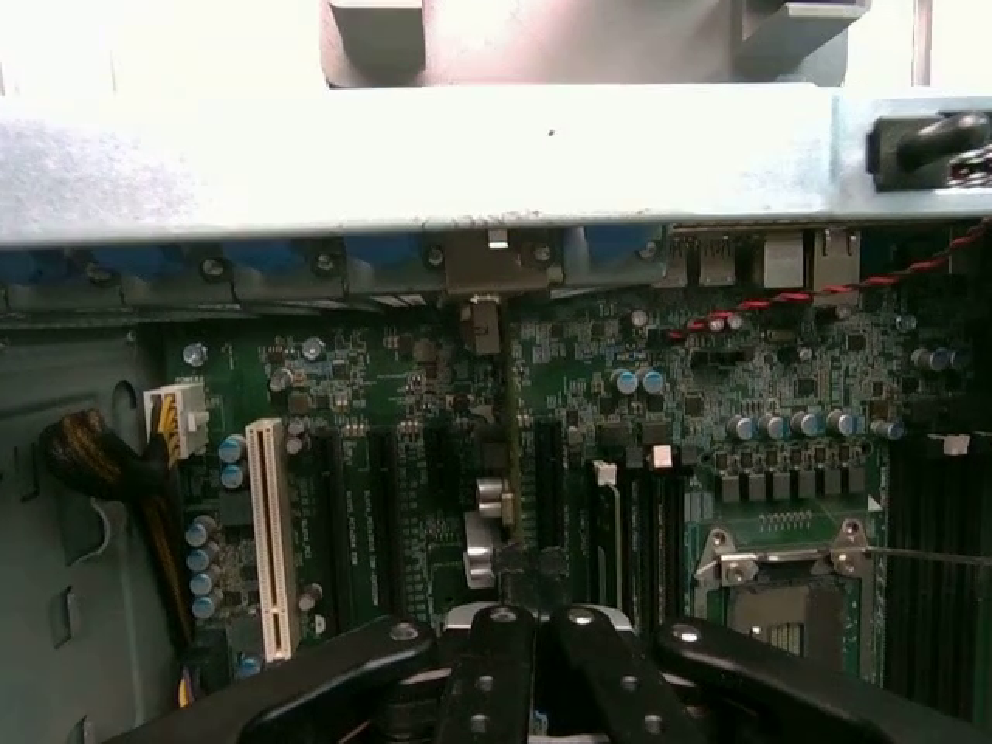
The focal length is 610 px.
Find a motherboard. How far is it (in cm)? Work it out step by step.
Pixel: (687, 437)
Edges: (181, 469), (906, 457)
Apparent size = √((906 − 181)² + (469 − 457)²) = 725 px
Physical size ≈ 28.2 cm
Depth = focal length × physical size / apparent size = 610 × 28.2 / 725 = 23.7 cm
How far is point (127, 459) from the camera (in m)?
0.159
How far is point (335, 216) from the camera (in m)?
0.075
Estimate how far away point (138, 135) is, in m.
0.072
